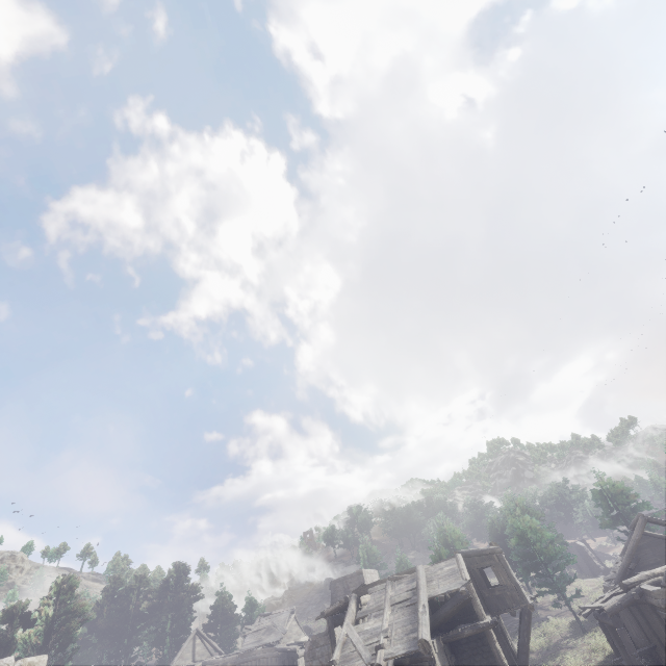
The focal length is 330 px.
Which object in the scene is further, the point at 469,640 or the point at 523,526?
the point at 523,526

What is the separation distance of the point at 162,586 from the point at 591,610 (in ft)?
197

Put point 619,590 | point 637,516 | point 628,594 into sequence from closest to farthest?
1. point 628,594
2. point 619,590
3. point 637,516

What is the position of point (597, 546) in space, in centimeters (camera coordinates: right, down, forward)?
(5055, 4082, 6356)

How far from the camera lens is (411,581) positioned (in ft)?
64.2

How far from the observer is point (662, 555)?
26.0 meters

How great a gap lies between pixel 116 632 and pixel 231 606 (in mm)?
21148

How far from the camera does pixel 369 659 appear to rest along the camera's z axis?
49.6 ft

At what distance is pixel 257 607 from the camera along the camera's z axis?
227 ft

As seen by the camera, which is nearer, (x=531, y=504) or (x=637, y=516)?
(x=637, y=516)

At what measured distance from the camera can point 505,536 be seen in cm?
4619

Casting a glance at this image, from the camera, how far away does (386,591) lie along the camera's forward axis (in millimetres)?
19484

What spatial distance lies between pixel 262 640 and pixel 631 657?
35117 mm

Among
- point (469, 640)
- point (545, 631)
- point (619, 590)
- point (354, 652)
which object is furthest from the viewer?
point (545, 631)

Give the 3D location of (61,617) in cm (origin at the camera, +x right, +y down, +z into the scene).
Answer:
(-2890, 3034, 3550)

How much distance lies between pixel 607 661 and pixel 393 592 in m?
17.8

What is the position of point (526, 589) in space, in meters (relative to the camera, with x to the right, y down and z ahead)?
(28.15, 37.41, 48.56)

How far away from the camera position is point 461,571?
18.2 meters

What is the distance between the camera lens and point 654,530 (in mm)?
35188

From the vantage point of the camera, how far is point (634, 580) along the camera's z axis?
64.6 ft

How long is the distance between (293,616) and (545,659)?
27.1 metres

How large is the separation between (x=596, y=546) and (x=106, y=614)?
3535 inches

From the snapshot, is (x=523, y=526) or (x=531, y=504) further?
(x=531, y=504)
